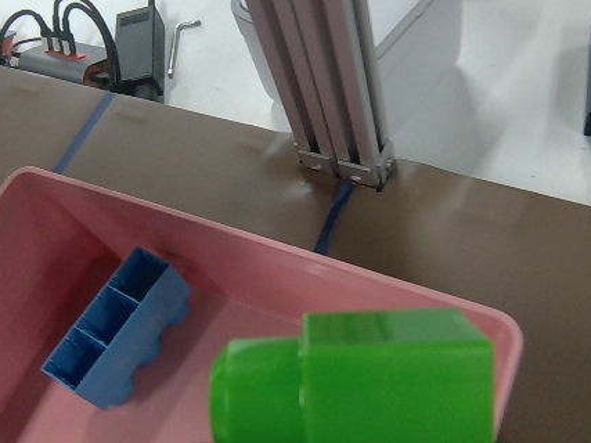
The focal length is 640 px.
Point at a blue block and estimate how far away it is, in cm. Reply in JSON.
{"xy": [112, 339], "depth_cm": 38.6}
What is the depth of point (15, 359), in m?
0.447
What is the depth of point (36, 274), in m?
0.446
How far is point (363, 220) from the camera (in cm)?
46.0
